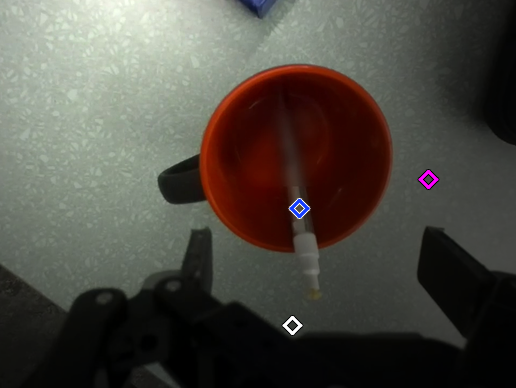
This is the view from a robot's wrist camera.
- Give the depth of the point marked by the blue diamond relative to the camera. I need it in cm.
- 19.8 centimeters
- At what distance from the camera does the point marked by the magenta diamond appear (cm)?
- 27.6 centimeters
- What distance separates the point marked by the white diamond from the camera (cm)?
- 30.9 centimeters
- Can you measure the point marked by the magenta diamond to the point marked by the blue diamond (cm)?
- 12.5 centimeters
